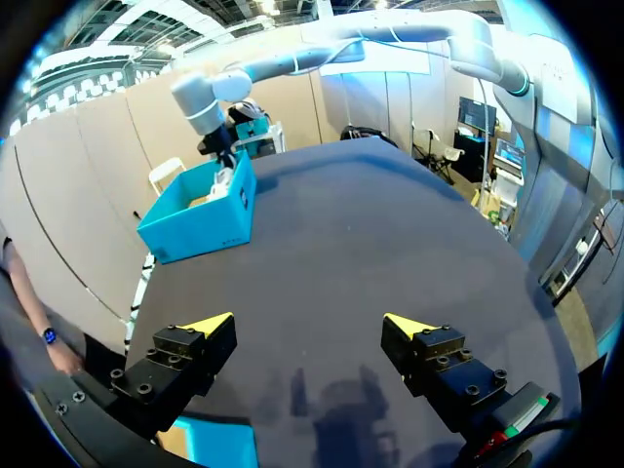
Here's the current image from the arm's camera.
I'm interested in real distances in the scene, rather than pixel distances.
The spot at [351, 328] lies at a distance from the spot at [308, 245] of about twenty-two centimetres.
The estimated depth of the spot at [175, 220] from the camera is forty-two centimetres.
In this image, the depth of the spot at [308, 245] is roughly forty-six centimetres.
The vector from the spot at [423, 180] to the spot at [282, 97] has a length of two hundred centimetres.
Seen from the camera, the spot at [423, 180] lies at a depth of sixty centimetres.
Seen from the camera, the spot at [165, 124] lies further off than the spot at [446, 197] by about one hundred twenty-two centimetres.
